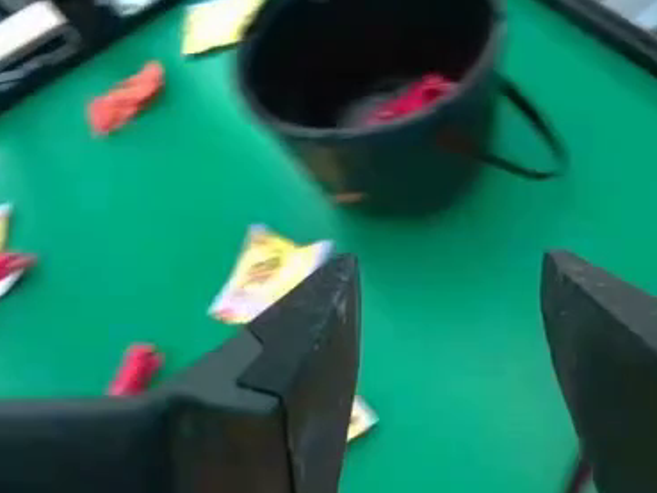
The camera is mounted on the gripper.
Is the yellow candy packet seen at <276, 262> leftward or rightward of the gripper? I'd say left.
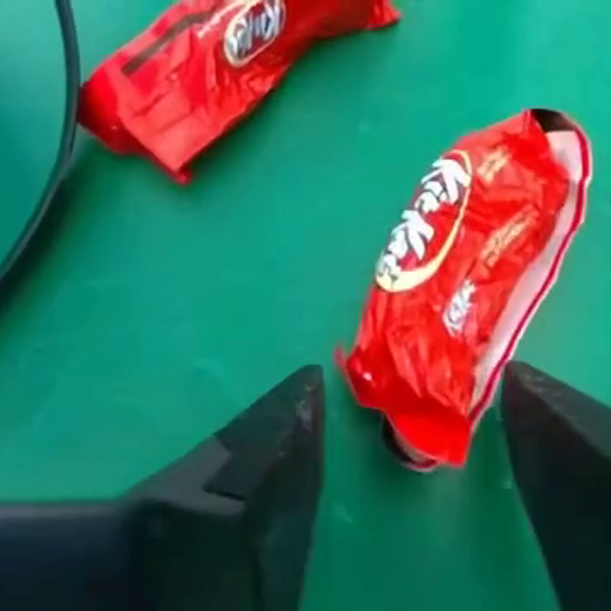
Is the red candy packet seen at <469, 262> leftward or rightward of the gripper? I'd say right.
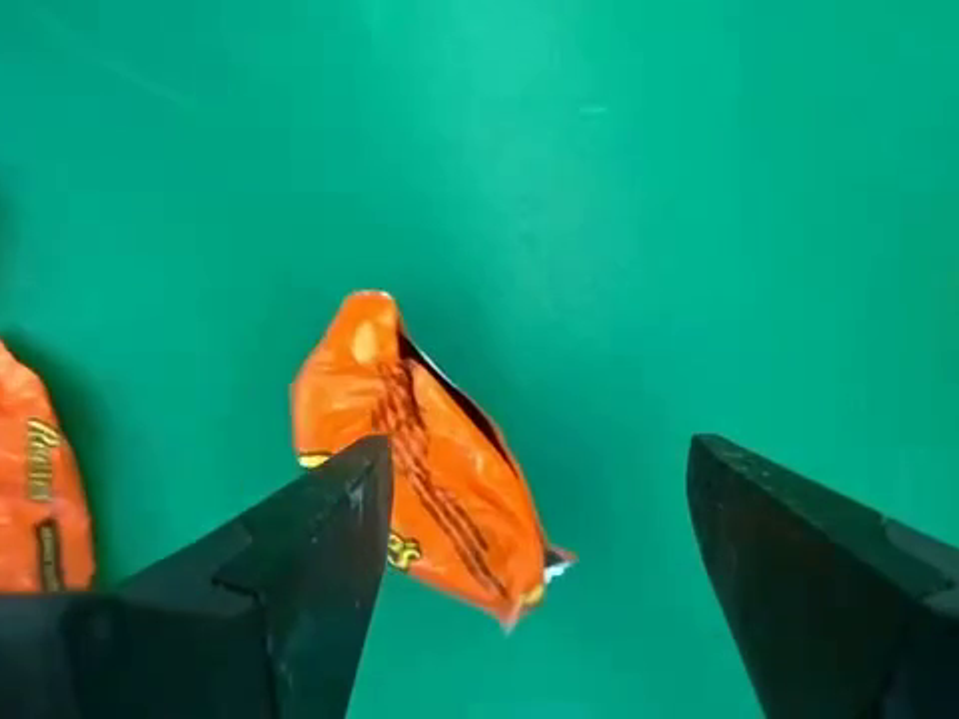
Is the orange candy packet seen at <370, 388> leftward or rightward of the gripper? I'd say left.
